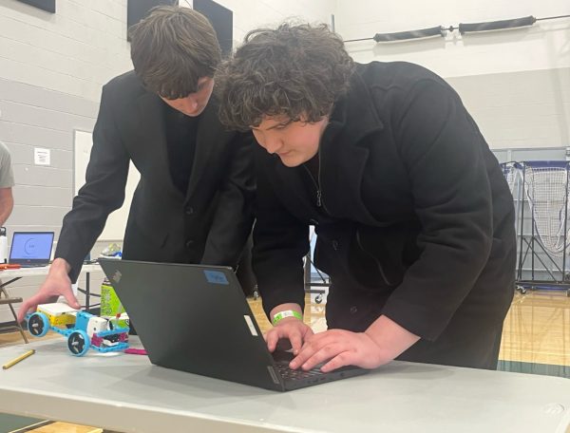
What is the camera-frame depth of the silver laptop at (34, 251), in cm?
417.2
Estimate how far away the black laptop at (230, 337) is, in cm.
85.5
